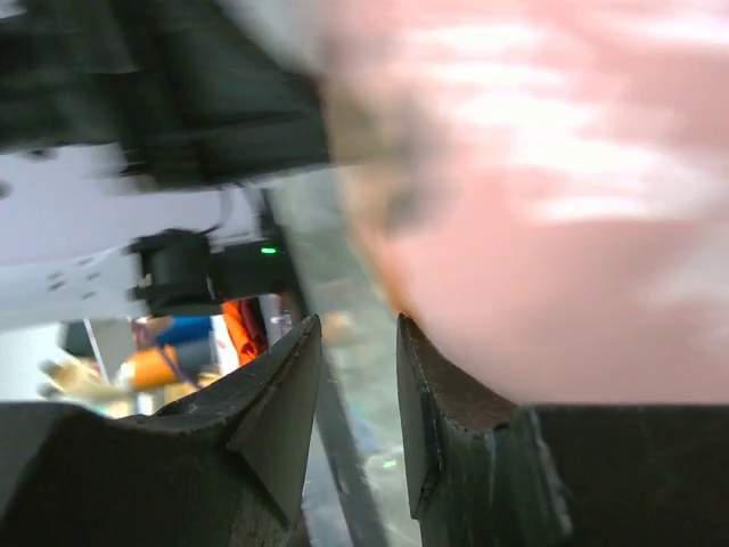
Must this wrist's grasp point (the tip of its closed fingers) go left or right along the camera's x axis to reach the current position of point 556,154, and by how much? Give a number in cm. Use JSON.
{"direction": "right", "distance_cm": 4.8}

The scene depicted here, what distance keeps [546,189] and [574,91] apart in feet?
0.07

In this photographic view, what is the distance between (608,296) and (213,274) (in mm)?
424

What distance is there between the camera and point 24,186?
2.329 ft

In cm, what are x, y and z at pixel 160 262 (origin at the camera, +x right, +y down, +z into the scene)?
(-21.1, -0.9, 43.9)

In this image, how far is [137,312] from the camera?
0.43 m

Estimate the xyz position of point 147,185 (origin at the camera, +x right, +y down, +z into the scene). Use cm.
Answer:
(-9.5, -3.6, 18.6)

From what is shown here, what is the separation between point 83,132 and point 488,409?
19.8cm

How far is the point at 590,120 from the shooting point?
0.308 feet

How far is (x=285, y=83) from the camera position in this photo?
0.17 m

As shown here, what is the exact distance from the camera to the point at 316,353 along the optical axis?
0.14 metres

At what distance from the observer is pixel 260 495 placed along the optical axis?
0.08 meters

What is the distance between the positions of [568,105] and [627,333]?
0.05m

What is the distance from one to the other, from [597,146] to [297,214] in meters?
0.34

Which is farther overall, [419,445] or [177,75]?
[177,75]

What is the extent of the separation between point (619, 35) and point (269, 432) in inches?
3.93

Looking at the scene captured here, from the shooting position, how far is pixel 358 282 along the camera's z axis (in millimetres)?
269

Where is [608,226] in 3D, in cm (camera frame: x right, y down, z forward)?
(4.9, -1.0, 9.4)

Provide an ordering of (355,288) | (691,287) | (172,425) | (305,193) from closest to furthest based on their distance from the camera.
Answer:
(172,425)
(691,287)
(355,288)
(305,193)

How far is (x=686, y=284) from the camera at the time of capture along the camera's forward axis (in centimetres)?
8.0

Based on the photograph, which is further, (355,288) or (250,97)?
(355,288)

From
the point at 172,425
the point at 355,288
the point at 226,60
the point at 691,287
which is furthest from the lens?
the point at 355,288

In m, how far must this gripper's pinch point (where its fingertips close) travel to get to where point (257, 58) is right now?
0.11

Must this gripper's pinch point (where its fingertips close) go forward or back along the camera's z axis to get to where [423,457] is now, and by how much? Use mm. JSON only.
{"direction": "back", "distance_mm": 72}

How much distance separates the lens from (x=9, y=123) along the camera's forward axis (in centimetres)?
19.1

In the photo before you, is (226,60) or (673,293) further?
(226,60)

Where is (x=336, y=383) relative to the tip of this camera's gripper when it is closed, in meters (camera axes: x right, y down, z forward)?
(-0.026, 0.075, 0.223)
